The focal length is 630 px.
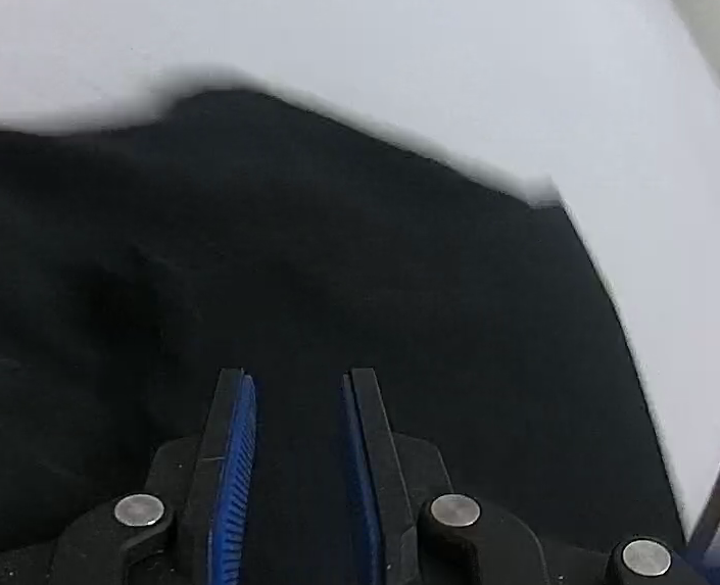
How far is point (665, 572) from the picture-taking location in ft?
0.226

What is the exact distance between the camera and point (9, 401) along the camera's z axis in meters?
0.137

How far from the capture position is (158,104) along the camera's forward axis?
0.735 feet

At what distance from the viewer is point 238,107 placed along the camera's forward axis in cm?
23.4

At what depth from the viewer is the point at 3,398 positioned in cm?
13.6

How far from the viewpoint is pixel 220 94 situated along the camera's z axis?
234 mm
